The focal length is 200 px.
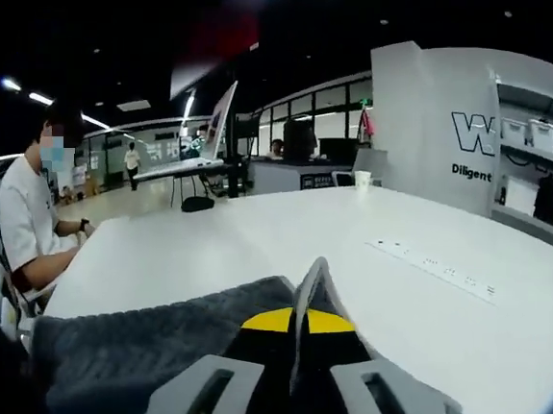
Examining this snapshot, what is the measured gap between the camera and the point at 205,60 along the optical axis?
20.49 inches

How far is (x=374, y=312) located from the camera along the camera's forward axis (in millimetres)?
178

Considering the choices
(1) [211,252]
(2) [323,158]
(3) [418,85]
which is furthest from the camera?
(2) [323,158]

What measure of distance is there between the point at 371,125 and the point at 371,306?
266.9 centimetres

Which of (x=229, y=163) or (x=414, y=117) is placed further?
(x=414, y=117)

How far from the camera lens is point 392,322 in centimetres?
16.0

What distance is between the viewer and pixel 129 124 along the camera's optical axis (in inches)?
164.28

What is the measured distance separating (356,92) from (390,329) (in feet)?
13.087

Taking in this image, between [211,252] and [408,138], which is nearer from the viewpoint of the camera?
[211,252]

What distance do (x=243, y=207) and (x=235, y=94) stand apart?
34.0 cm

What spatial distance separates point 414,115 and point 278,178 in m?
1.908

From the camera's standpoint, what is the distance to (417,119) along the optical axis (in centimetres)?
184.8

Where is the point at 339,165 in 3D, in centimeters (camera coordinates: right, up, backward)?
(76.5, 51.7, -240.2)

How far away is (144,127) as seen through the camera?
4425mm

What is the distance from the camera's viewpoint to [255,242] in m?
0.358

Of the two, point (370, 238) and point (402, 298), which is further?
point (370, 238)

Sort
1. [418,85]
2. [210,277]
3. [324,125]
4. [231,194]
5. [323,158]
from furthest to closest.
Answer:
[324,125]
[323,158]
[418,85]
[231,194]
[210,277]

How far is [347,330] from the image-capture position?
0.077 m

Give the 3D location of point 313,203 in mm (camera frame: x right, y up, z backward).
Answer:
(113, 12, -622)

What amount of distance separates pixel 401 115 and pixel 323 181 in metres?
1.330

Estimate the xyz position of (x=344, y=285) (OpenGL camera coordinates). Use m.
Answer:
(0.084, -0.098, -0.230)

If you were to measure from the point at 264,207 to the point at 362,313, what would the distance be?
0.429 metres

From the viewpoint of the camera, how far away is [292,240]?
36.5cm
